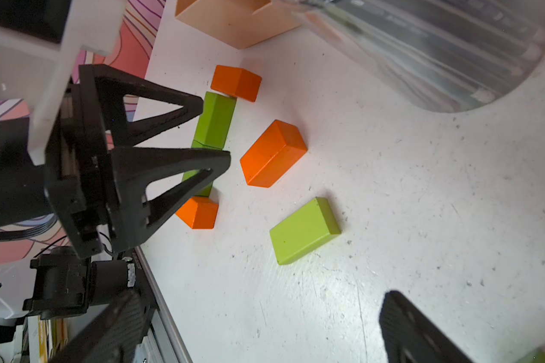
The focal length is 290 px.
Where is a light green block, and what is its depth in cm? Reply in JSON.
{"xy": [309, 227], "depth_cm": 23.1}
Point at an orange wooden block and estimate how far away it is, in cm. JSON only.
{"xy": [198, 211], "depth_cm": 33.6}
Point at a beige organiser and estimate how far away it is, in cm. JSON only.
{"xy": [221, 4], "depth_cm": 27.8}
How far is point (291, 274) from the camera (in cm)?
25.4
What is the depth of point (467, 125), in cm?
17.6
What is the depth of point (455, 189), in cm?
17.4
